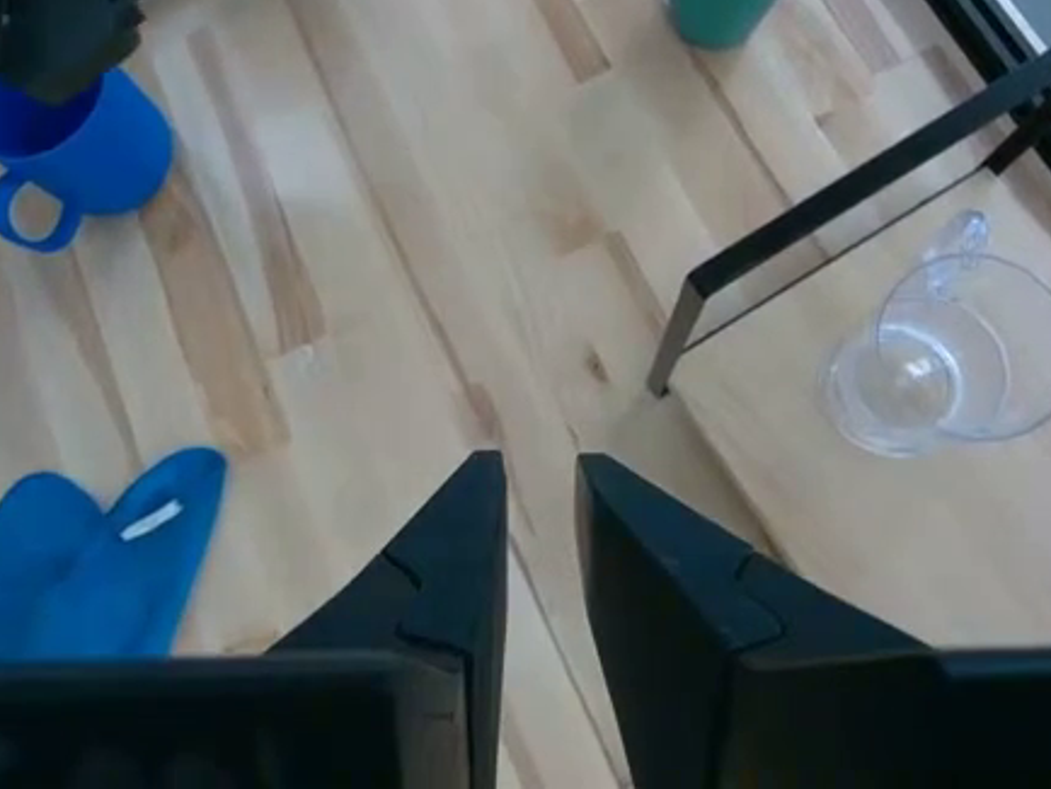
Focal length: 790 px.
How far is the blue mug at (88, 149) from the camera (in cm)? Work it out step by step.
Physical span ≈ 9.9 cm
Edges: (1, 172), (170, 129)
Span in the image = √((170 - 1)² + (172 - 129)²) = 174 px
Depth = focal length · physical span / span in the image = 790 · 9.9 / 174 = 44.9 cm
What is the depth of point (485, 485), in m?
0.092
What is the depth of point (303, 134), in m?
0.498
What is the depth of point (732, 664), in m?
0.061
